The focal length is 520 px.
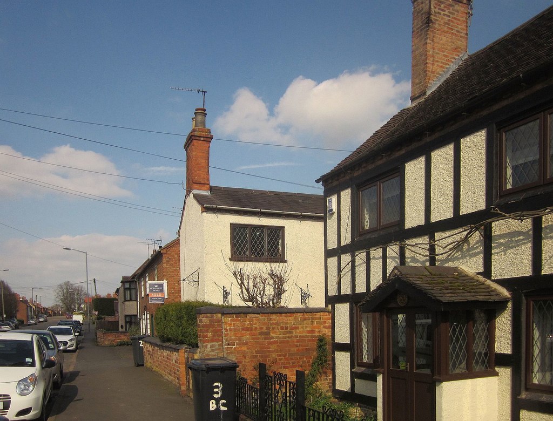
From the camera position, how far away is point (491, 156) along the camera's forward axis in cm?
732

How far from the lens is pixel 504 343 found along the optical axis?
6.94 metres

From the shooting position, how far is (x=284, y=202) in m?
19.1

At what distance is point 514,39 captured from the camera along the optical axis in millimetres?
9656

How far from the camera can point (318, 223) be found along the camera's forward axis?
18.8 metres

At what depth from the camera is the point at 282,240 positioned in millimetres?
18016

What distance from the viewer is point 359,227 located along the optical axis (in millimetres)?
10469

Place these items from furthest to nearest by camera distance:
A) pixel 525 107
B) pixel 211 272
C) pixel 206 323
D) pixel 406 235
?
pixel 211 272
pixel 206 323
pixel 406 235
pixel 525 107

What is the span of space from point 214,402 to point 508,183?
18.0ft

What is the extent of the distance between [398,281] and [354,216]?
10.6ft

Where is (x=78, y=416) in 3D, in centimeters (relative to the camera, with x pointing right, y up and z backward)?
(-380, -395, -1001)

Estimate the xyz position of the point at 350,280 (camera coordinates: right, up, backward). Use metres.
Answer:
(1.49, -1.41, -10.47)

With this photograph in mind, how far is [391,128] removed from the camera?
36.1 feet

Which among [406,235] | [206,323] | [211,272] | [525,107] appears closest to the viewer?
[525,107]

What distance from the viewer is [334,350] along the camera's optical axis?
432 inches

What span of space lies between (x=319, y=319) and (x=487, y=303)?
5.17 m

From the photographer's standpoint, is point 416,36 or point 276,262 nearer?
point 416,36

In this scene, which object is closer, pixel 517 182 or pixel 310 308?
pixel 517 182

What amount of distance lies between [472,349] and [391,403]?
1.62 m

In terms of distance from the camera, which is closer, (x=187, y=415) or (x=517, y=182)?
(x=517, y=182)

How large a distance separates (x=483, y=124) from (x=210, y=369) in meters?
5.55

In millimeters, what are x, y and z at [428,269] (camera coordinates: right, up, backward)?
(2234, -861, -7676)

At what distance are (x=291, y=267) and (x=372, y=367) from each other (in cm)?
843
